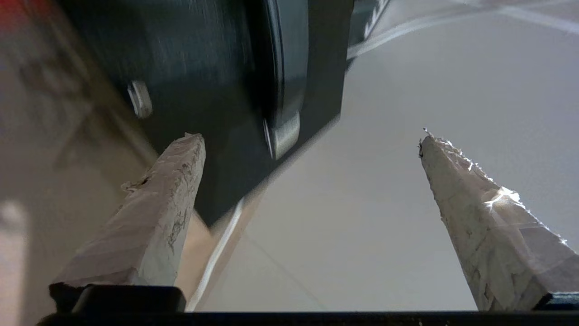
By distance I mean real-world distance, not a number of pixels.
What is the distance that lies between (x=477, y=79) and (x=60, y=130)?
0.531 metres

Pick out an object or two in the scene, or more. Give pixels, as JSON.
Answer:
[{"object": "case", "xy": [204, 81]}]

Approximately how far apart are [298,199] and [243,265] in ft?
0.622

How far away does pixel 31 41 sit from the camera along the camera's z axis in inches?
8.47

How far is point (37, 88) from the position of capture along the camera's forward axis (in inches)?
9.13

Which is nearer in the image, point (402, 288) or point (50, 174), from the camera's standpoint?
point (50, 174)

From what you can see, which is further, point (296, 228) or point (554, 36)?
point (296, 228)

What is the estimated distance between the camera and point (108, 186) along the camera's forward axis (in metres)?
0.327

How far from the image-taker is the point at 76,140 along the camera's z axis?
0.275 metres

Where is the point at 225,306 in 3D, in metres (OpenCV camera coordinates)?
(-0.139, 0.305, 0.629)

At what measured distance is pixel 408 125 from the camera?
1.578 feet

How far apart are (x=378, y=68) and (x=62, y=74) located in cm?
44.7

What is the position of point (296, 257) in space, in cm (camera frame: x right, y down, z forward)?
(1.1, 17.8, 55.9)

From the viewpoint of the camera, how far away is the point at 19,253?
28.7cm

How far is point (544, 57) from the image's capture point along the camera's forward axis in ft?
1.323

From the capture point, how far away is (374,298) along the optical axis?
48.9 cm

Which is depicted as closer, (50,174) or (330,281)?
(50,174)

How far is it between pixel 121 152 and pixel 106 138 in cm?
2.6
